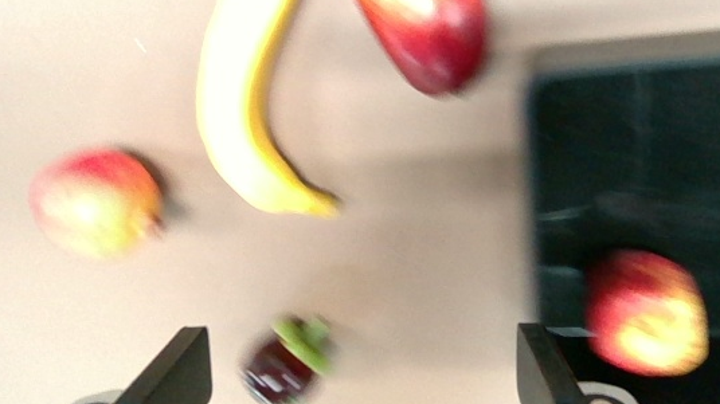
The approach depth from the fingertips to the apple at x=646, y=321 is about 13.6 centimeters.
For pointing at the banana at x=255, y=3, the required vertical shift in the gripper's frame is up.
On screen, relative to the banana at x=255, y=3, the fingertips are lower.
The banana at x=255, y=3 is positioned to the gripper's left.
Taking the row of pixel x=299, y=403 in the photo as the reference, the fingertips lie above it.
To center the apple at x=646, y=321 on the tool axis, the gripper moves 15.6 centimeters right and 5.7 centimeters down.
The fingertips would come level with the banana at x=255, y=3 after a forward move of 16.2 centimeters.
